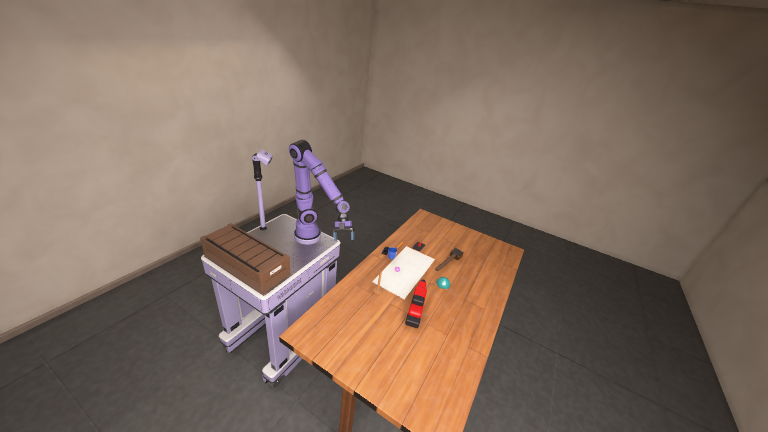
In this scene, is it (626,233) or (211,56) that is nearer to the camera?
(211,56)

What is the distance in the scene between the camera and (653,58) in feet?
10.598

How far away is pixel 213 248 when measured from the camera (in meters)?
1.780

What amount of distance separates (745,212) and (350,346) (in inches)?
174.38

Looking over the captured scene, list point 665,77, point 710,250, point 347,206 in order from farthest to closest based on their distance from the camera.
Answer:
1. point 710,250
2. point 665,77
3. point 347,206

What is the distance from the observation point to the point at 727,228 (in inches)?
135.05

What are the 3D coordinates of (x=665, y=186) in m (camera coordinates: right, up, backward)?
(3.337, 0.350, -3.605)

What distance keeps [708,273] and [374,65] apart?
5.098 metres

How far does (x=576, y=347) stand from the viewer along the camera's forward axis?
9.268 feet

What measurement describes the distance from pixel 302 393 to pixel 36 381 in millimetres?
1761

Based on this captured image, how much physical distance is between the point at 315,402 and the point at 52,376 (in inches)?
70.79

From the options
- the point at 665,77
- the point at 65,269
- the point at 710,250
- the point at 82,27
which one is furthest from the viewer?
the point at 710,250

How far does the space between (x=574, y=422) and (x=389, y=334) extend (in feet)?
5.585

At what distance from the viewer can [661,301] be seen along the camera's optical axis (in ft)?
11.570

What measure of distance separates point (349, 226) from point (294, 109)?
271.6 centimetres

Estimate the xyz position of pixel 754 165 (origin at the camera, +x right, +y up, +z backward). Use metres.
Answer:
(3.854, 0.525, -3.163)

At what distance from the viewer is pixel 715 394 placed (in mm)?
2588

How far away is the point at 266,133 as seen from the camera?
3670mm

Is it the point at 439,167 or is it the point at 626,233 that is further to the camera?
the point at 439,167

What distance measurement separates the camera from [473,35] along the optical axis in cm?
400.0

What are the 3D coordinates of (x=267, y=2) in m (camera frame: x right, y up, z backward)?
(-1.182, 2.166, -3.086)

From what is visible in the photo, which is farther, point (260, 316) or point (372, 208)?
point (372, 208)

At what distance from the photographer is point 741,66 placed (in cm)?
294.4
